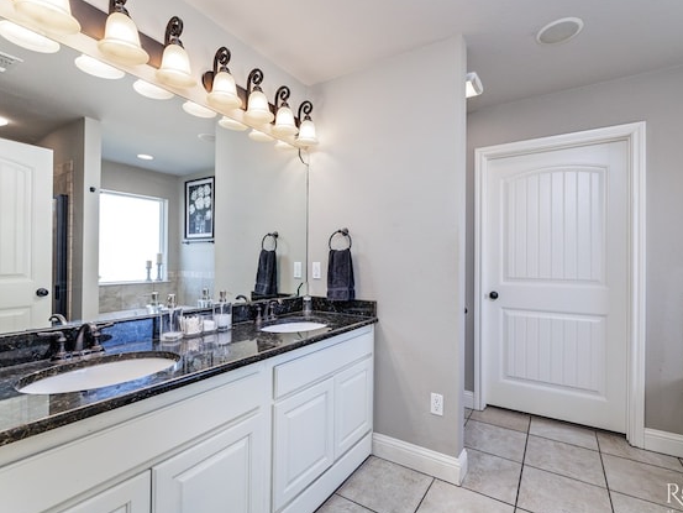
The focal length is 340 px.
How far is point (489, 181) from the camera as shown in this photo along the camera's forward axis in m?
2.74

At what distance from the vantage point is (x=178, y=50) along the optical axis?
1524 mm

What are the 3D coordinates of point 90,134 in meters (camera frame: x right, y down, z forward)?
(-1.02, -0.50, 1.44)

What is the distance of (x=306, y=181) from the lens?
7.93ft

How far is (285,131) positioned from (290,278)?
0.95 metres

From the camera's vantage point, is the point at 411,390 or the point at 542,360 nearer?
the point at 411,390

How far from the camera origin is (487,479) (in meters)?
1.86

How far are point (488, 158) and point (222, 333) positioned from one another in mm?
2357

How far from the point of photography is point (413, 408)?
2001 millimetres

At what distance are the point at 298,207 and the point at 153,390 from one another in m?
1.62

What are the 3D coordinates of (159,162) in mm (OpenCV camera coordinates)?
(-881, -456, 1704)

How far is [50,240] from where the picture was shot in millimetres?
1320

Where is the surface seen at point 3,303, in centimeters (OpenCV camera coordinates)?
(-118, 16, 124)

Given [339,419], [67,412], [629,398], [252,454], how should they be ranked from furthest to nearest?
[629,398], [339,419], [252,454], [67,412]

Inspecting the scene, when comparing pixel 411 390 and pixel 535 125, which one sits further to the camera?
pixel 535 125

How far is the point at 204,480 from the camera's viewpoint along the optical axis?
1.12m

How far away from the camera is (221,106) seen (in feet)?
5.97

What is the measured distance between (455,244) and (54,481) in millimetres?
1766

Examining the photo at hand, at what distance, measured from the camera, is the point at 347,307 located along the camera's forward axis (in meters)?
2.25

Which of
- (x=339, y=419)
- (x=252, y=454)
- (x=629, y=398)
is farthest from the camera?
(x=629, y=398)

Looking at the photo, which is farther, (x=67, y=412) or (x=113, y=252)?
(x=113, y=252)

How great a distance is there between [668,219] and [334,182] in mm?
2117

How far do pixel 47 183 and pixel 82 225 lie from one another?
0.18 m
